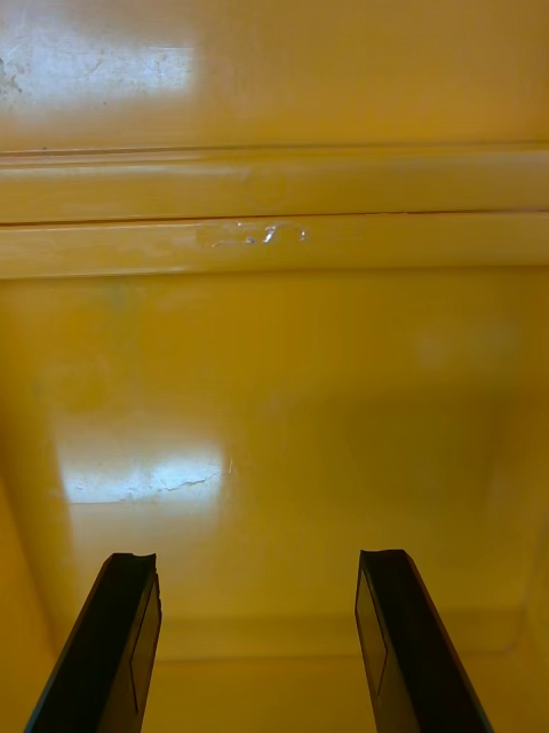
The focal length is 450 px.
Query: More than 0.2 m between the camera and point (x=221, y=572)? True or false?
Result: true
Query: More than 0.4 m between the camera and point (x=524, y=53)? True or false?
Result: false
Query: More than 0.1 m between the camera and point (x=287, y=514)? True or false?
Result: true
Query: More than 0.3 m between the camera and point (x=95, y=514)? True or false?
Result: false
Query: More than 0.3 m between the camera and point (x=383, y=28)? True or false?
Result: false
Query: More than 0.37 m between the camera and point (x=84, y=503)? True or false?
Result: false
